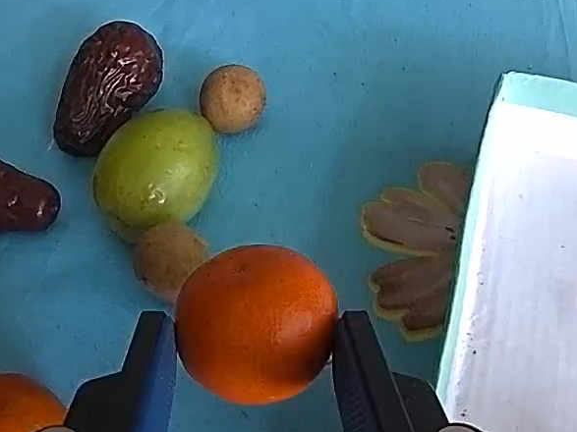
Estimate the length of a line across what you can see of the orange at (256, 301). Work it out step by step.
Real span ≈ 3.4 cm
Opposite edges: (256, 245), (256, 405)
Apparent span = 405 − 245 = 160 px
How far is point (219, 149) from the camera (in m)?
0.22
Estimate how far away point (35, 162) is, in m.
0.23
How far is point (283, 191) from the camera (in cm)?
20.9
